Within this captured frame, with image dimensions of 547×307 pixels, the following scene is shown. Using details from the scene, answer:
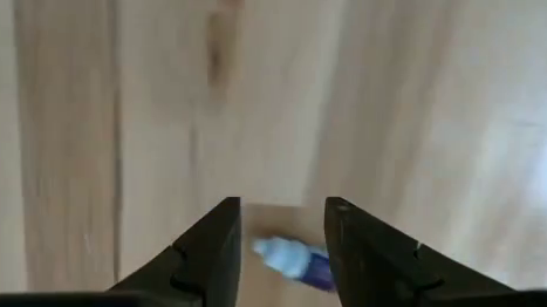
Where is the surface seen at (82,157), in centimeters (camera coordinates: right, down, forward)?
(-8.6, 0.2, 16.5)

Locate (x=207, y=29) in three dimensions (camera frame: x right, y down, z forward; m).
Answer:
(-0.027, -0.051, 0.156)

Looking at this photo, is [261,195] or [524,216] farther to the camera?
[524,216]

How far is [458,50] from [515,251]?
0.451 ft

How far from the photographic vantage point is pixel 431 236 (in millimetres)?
224

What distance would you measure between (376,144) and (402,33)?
0.054 meters

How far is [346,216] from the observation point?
0.300 feet

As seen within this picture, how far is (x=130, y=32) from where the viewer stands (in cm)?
15.0

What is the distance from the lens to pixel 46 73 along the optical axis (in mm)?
149

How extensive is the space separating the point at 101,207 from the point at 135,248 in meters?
0.028

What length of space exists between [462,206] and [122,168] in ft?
0.601

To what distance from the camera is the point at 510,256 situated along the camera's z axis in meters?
0.243

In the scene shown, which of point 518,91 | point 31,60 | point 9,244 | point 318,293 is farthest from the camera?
point 318,293

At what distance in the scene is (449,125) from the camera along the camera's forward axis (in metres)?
0.198

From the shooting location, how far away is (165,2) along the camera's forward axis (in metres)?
0.149

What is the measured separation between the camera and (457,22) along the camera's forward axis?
17.8cm

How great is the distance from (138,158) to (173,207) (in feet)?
0.099

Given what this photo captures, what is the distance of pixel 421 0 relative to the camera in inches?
6.71

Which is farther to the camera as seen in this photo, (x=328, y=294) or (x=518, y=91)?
(x=328, y=294)

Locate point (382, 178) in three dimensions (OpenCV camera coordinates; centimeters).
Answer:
(5.6, 1.3, 20.2)

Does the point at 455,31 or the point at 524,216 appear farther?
the point at 524,216

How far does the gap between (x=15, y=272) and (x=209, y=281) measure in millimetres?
170

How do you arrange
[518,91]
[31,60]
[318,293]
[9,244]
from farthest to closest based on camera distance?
[318,293] → [518,91] → [9,244] → [31,60]
